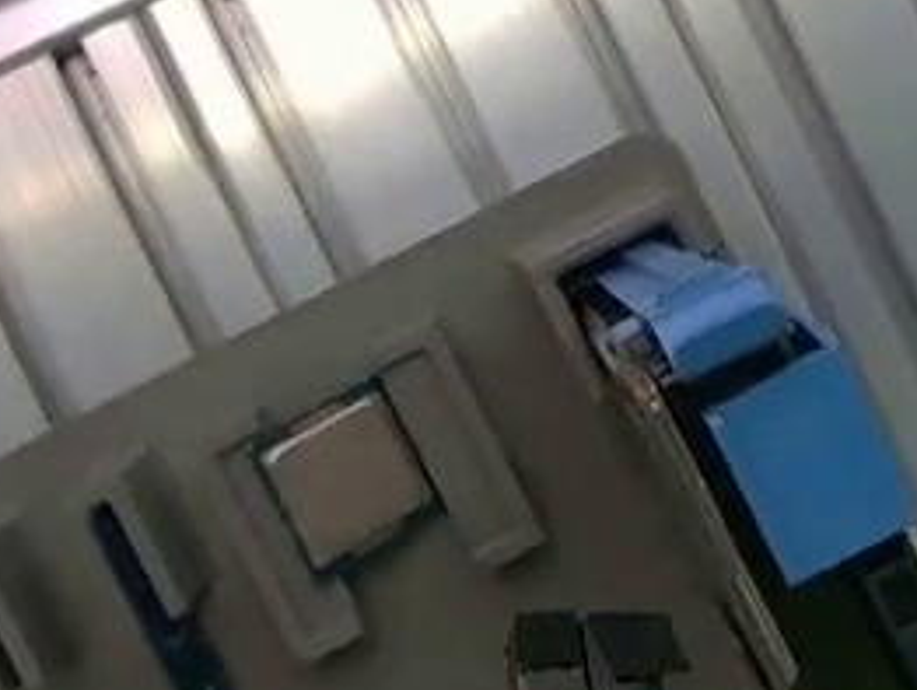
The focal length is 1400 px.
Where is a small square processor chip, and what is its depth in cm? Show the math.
Position in the image: (348, 474)
Edge pixels: (284, 514), (411, 446)
Span in pixels = sqrt((411 - 284)^2 + (514 - 446)^2) = 144 px
Physical span: about 3.3 cm
Distance from the camera = focal length * physical span / span in pixels = 1400 * 3.3 / 144 = 32.1 cm
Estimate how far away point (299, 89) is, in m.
0.346
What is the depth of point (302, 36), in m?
0.347
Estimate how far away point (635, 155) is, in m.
0.335
